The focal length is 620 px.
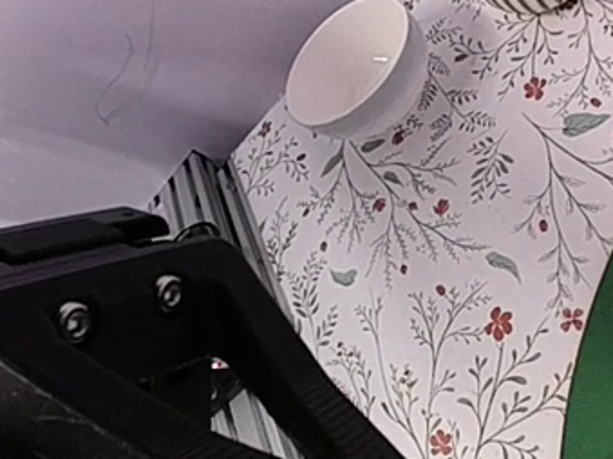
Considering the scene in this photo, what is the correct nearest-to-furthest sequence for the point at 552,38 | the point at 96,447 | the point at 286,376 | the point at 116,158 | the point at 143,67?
the point at 96,447 < the point at 286,376 < the point at 552,38 < the point at 143,67 < the point at 116,158

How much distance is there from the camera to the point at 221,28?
616 mm

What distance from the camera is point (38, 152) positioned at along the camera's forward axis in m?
0.645

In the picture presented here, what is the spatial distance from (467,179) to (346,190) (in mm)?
114

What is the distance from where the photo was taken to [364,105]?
41.1 cm

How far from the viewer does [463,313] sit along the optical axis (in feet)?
1.197

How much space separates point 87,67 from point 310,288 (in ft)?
1.106

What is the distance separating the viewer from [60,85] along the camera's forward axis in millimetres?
601

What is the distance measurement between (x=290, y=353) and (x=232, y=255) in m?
0.026

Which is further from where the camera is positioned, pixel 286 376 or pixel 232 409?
pixel 232 409

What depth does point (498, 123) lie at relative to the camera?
15.94 inches

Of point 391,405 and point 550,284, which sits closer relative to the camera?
point 550,284

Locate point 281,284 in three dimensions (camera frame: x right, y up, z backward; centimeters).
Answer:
(-2.1, -4.5, -49.9)

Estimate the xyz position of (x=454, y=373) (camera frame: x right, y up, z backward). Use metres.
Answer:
(0.088, -0.084, -0.352)

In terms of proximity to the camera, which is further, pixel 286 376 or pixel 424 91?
pixel 424 91

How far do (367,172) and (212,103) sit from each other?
26.2cm

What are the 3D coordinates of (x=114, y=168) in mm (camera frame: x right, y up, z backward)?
(-221, 72, -690)

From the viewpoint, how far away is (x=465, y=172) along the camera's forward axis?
1.342ft

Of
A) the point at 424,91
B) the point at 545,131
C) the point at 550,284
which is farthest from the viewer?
the point at 424,91

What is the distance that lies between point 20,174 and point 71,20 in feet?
0.639

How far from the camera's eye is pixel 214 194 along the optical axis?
628 mm

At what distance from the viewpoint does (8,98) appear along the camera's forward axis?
591 millimetres

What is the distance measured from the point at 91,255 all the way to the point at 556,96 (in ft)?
1.141
